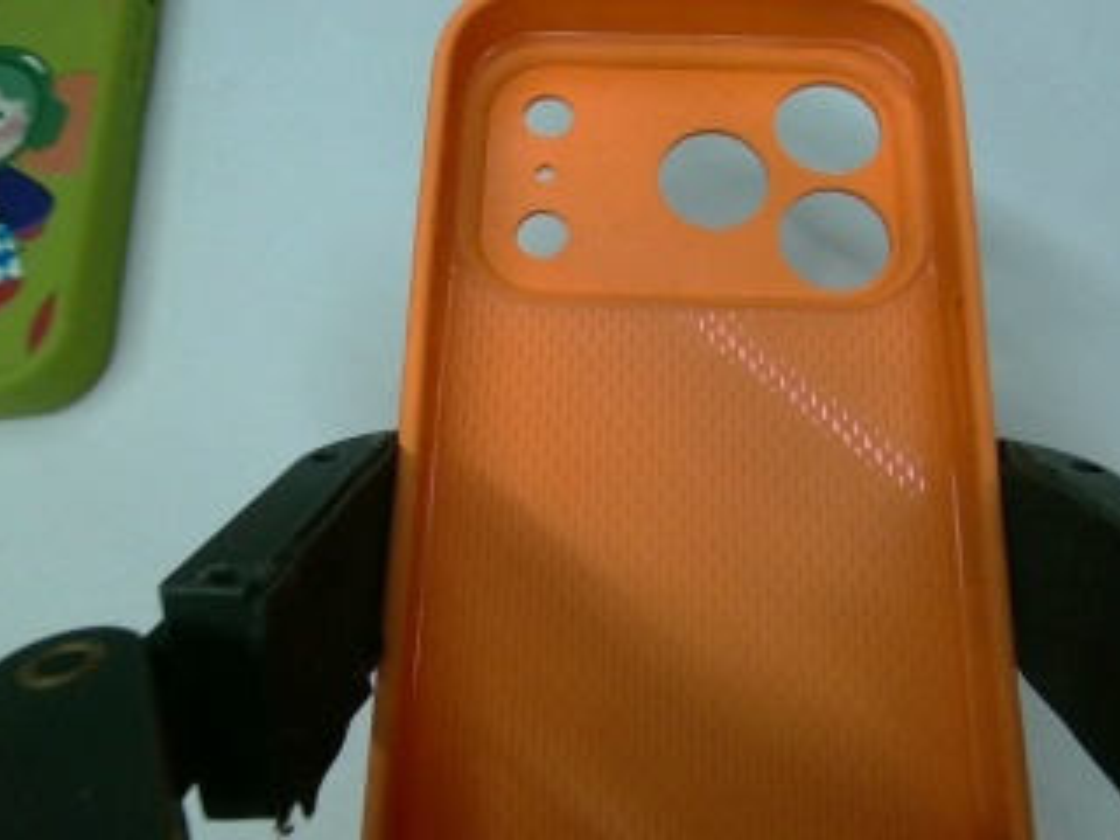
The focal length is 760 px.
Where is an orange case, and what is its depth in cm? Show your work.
Pixel: (701, 656)
Edges: (404, 420), (988, 420)
Apparent size = 988 - 404 = 584 px
True size: about 6.7 cm
Distance = focal length * true size / apparent size = 760 * 6.7 / 584 = 8.7 cm
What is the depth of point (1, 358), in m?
0.162
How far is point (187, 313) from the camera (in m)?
0.174
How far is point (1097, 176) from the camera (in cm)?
16.0
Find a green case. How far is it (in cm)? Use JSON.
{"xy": [12, 78], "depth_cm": 18.7}
